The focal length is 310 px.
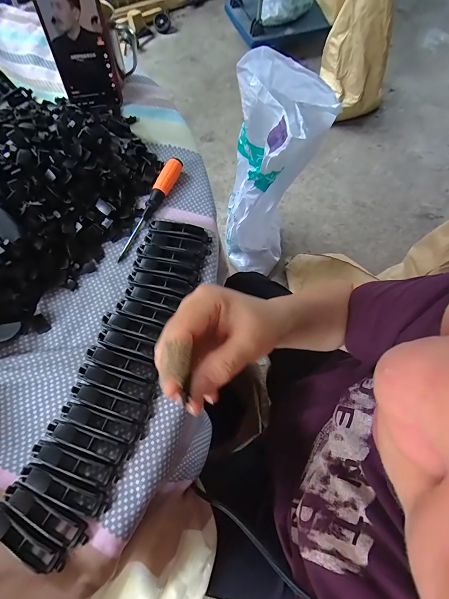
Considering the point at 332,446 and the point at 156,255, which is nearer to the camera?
the point at 332,446

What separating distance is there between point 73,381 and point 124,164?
272 mm

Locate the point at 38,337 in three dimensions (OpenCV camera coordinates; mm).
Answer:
(-192, 39, 319)

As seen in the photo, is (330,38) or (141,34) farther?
(141,34)

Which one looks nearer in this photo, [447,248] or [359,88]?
[447,248]

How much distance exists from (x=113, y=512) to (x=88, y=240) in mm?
275

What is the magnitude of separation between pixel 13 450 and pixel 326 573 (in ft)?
0.90

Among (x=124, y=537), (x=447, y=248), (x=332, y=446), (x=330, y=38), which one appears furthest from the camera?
(x=330, y=38)

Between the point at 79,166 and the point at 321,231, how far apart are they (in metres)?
1.20

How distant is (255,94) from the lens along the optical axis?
76.1 cm

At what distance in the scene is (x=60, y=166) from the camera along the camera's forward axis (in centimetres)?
35.0

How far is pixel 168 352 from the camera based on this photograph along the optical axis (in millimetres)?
176

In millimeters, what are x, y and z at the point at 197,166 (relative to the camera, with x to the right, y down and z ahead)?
(-38, -186, 432)

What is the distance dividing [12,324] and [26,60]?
50.4 cm

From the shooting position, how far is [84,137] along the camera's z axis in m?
0.38

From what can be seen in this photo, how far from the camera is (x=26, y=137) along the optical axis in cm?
35.6

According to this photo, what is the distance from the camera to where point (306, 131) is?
0.77 m

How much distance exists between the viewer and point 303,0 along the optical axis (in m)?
1.75

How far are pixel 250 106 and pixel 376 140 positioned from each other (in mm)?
1326

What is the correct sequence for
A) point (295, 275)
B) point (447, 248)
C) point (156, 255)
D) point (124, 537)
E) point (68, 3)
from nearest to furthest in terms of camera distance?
1. point (124, 537)
2. point (156, 255)
3. point (68, 3)
4. point (447, 248)
5. point (295, 275)

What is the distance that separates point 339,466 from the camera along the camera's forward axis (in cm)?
28.6

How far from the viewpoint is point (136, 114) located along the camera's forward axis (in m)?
0.48

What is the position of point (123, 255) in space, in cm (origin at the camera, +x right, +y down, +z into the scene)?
(-12.0, -5.2, 36.5)
